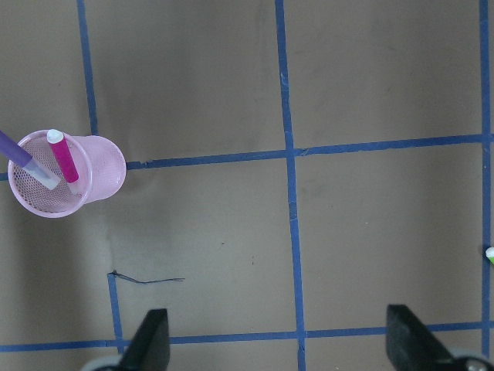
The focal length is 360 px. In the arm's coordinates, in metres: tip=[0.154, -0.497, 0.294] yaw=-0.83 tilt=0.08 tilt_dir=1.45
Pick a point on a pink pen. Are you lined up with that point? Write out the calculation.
Pink pen: at (55, 138)
Where the gripper would land: (271, 219)
Gap right in the picture ≈ -0.210 m
Gap up in the picture ≈ 0.098 m
Picture right, in the arm's axes = (cos(yaw), sin(yaw)) = (cos(-0.83), sin(-0.83)) = (0.675, -0.738)
Picture up, in the arm's axes = (-sin(yaw), cos(yaw)) = (0.738, 0.675)
Move = gap right * picture right + gap up * picture up = -0.210 * (0.675, -0.738) + 0.098 * (0.738, 0.675) = (-0.069, 0.221) m
New position = tip + move = (0.154, -0.497) + (-0.069, 0.221) = (0.085, -0.276) m
Distance to move = sqrt((-0.069)^2 + 0.221^2) = 0.232 m
Lined up (within 0.02 m)? 0.232 >= 0.02, so no
